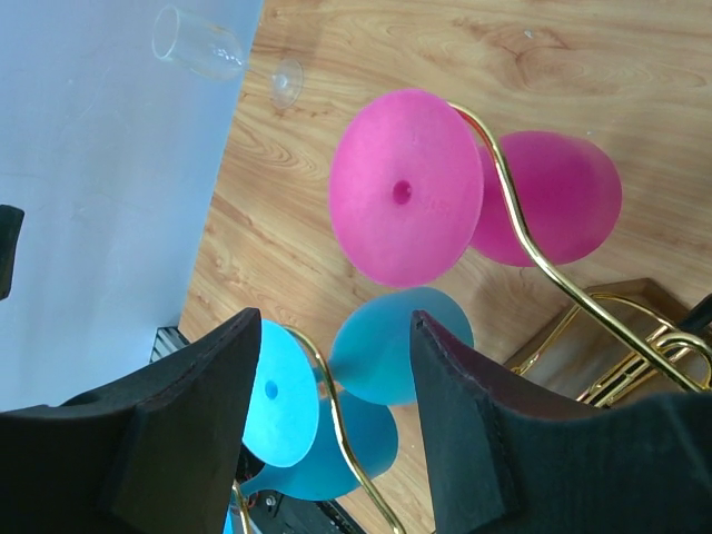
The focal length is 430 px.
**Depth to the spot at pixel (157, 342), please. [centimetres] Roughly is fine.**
~84 centimeters

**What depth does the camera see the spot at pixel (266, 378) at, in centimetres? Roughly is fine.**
~23 centimeters

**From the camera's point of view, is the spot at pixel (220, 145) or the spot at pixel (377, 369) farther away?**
The spot at pixel (220, 145)

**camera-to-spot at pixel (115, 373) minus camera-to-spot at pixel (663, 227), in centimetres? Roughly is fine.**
~47 centimeters

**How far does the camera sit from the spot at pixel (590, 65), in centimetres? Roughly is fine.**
~37 centimeters

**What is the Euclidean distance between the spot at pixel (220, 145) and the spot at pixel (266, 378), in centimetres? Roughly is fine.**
~62 centimeters

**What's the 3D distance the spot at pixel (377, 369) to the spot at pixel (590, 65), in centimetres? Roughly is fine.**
~32 centimeters

